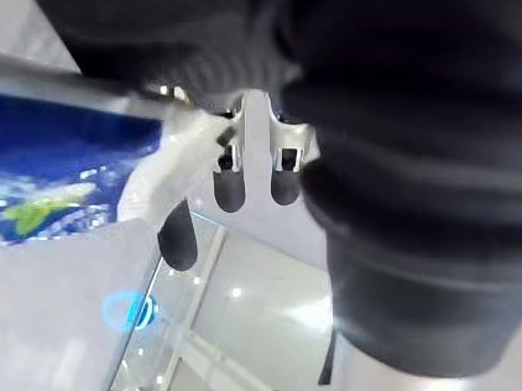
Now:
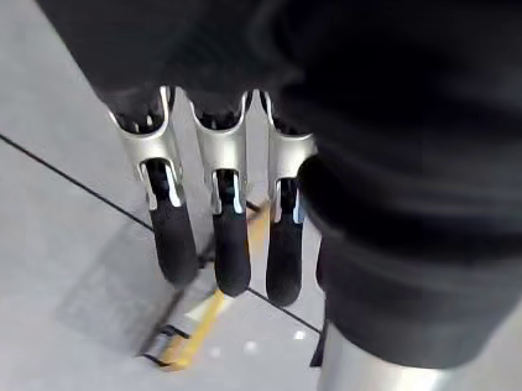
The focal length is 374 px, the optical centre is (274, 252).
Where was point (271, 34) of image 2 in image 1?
on the gripper
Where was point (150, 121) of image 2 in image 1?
on the gripper
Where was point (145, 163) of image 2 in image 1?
moved
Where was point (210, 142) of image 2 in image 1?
moved
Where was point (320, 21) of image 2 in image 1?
on the gripper
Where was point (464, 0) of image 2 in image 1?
on the gripper
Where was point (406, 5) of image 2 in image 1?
on the gripper
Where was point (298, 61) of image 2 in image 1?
on the gripper
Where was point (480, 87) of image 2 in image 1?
on the gripper
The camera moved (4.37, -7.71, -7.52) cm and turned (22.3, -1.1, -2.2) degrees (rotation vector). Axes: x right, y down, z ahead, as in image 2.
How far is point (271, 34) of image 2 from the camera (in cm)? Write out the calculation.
Match in image 1: it moves with the camera, so can't triangulate
Estimated depth ≈ 6.3 cm
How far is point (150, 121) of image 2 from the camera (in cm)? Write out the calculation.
Match in image 1: it moves with the camera, so can't triangulate
Estimated depth ≈ 11.1 cm
